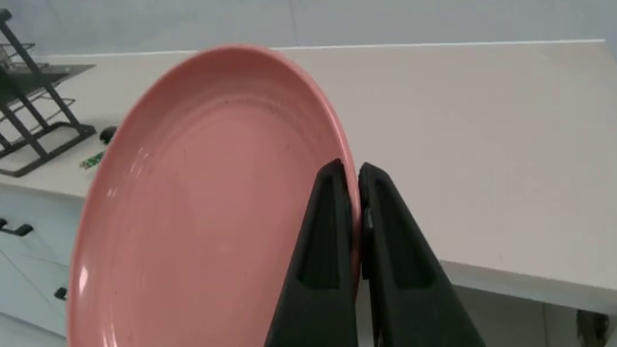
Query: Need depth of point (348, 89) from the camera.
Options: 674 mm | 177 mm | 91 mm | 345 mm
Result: 674 mm
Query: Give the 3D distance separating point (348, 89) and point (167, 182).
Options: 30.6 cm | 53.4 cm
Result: 53.4 cm
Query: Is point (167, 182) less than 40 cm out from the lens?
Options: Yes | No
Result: Yes
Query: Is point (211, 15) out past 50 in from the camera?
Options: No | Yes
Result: No
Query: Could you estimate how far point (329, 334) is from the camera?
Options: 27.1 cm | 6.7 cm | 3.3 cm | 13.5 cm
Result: 6.7 cm
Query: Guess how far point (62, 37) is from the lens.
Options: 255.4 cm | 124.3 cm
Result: 124.3 cm
